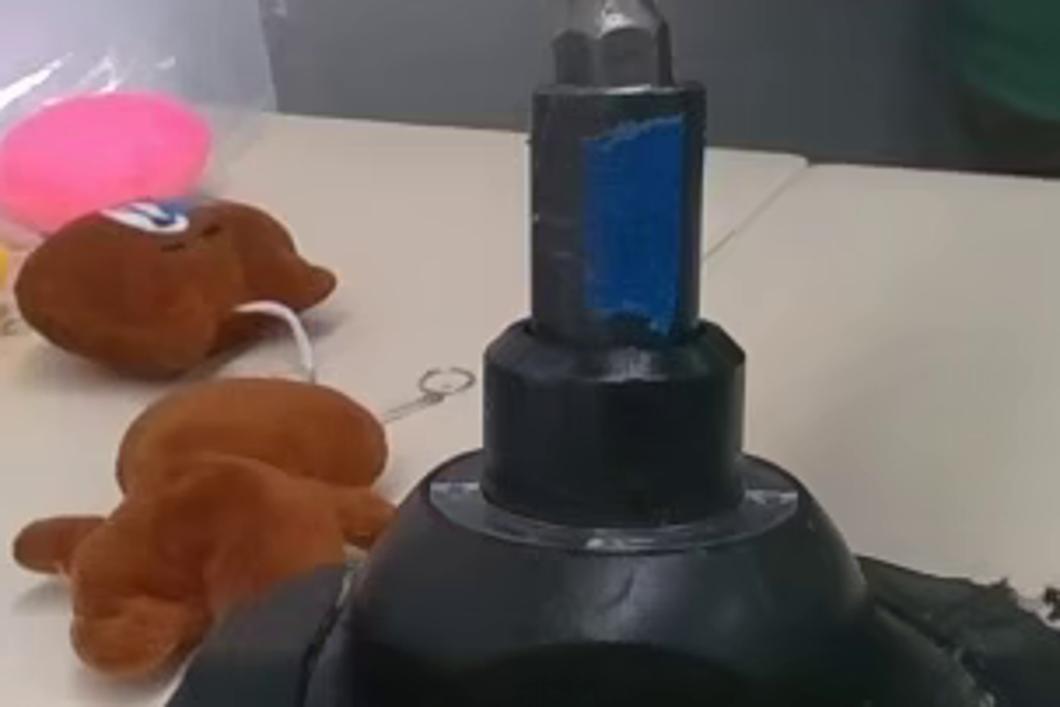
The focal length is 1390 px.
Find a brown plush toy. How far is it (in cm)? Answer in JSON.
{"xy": [246, 474], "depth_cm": 33.0}
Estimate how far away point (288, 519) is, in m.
0.323
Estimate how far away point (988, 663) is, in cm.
7.4
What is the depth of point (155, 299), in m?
0.471
